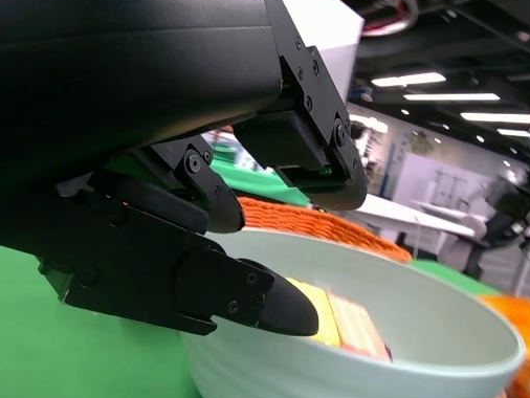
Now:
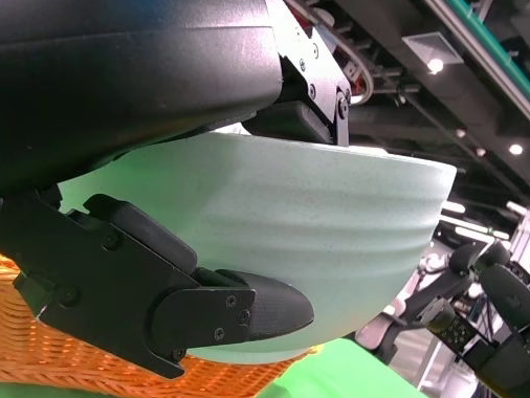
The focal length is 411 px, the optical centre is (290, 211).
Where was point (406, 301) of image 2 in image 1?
[487, 223]
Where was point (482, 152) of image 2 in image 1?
out of view
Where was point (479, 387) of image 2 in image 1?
out of view
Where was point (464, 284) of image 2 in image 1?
out of view
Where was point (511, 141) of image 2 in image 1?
out of view
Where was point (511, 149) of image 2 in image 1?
out of view
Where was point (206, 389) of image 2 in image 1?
hidden
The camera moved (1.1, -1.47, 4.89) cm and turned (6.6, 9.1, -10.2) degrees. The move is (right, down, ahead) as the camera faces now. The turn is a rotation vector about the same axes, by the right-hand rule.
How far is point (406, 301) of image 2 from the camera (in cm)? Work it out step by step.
Match in image 1: (487, 223)
Lens distortion: small
Corrected for the turn = (487, 223) rotated by (-6.6, -9.1, 10.2) degrees = (405, 296)
Parallax in y = 296 - 301 = -5 px, too small to triangulate
Depth ≈ 206.4 cm
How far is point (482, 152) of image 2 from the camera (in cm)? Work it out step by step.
Match in image 1: out of view, so can't triangulate
Depth ≈ 603.4 cm
